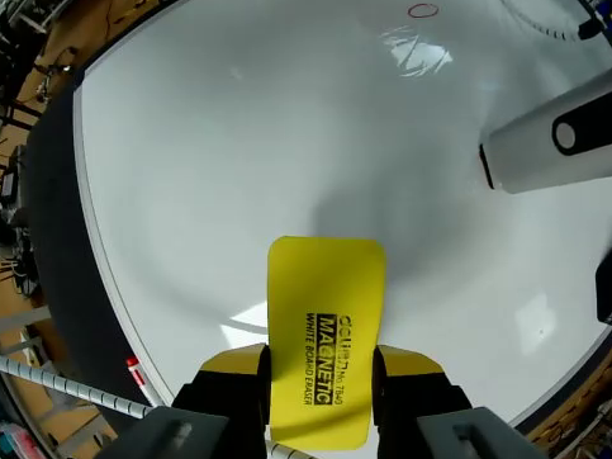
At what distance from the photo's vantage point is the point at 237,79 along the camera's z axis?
0.614 feet

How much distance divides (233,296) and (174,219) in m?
0.074

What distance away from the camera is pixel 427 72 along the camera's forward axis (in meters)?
0.175

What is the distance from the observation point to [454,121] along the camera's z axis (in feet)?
0.566

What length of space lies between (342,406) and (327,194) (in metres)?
0.131

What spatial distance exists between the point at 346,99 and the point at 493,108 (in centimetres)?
13.0

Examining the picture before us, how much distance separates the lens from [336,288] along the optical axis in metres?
0.113

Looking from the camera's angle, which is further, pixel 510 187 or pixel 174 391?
pixel 174 391

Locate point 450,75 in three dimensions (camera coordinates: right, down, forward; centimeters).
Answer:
(11.9, -13.1, 17.3)

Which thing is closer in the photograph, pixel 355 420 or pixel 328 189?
pixel 355 420

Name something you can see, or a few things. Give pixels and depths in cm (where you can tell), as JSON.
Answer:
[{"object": "eraser", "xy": [327, 342], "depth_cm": 11.3}, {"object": "probe", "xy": [588, 140]}]

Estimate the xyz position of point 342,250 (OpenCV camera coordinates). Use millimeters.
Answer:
(16, 9, 115)

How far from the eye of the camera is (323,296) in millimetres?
113

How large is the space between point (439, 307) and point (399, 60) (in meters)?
0.197

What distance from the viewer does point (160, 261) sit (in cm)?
18.9

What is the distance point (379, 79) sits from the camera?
17.8 centimetres

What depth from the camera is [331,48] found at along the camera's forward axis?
18.2cm

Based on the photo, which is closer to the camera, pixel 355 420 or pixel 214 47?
pixel 355 420
